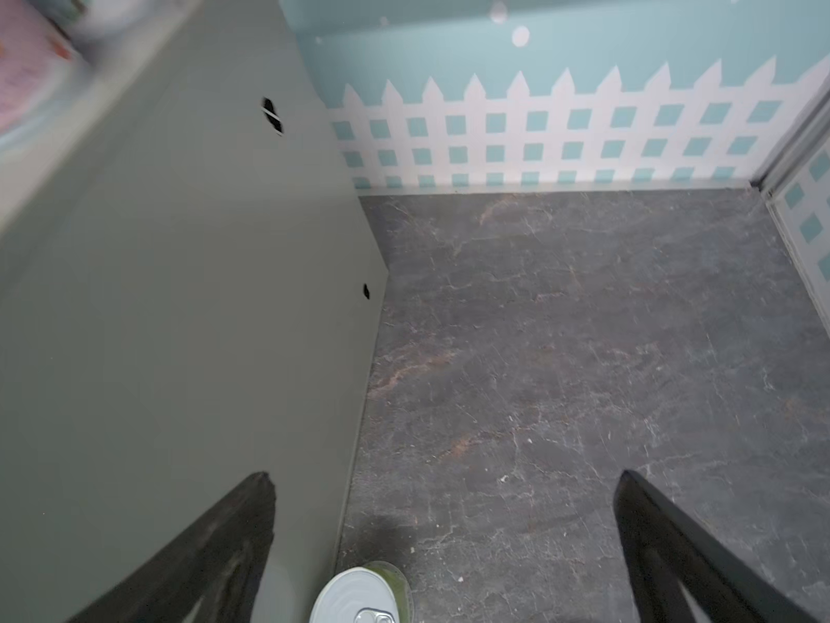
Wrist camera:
<question>wrist camera: gripper needs up or down to point at the lid located at column 357, row 593?</question>
<answer>down</answer>
<question>Exercise: find the lateral displacement from the fingertips to the lid located at column 357, row 593.</question>
<answer>2.8 inches left</answer>
<question>Quick check: fingertips to the lid located at column 357, row 593, along the approach axis, how far?</question>
<answer>approximately 3.7 inches</answer>
